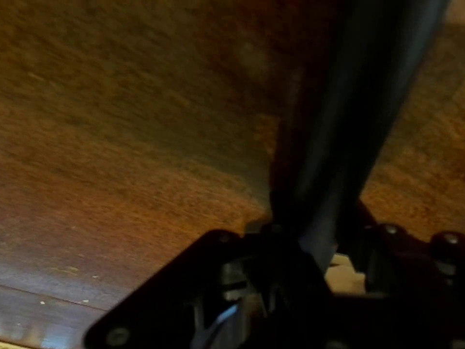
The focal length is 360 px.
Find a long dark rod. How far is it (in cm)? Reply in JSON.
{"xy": [389, 27], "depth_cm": 10.1}
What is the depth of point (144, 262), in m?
0.24
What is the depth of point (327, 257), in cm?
16.3
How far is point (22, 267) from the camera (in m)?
0.25
